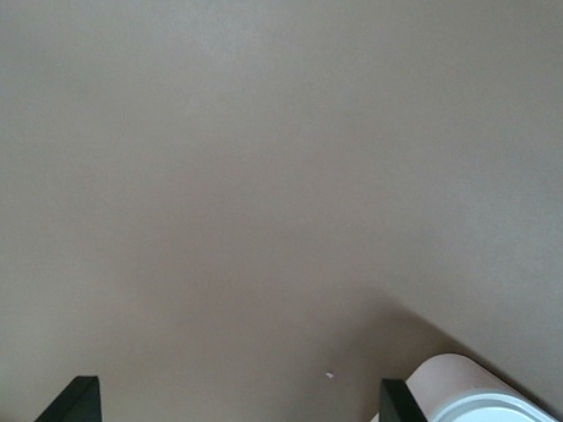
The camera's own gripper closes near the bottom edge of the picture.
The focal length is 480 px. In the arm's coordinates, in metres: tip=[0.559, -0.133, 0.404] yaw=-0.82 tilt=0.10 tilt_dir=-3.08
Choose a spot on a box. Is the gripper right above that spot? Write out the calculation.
Box: pixel (486, 417)
Going straight down, the gripper lands at: (283, 219)
Offset right in the picture ≈ 0.188 m
Offset up in the picture ≈ -0.160 m
Picture right, in the arm's axes = (cos(yaw), sin(yaw)) = (cos(-0.82), sin(-0.82)) = (0.682, -0.731)
Picture up, in the arm's axes = (-sin(yaw), cos(yaw)) = (0.731, 0.682)
Move = offset right * picture right + offset up * picture up = 0.188 * (0.682, -0.731) + (-0.160) * (0.731, 0.682) = (0.011, -0.247) m
Goal = tip + move = (0.559, -0.133) + (0.011, -0.247) = (0.570, -0.380) m
Length of the move = sqrt(0.011^2 + (-0.247)^2) = 0.247 m
Lined up (within 0.02 m)? 0.247 >= 0.02, so no
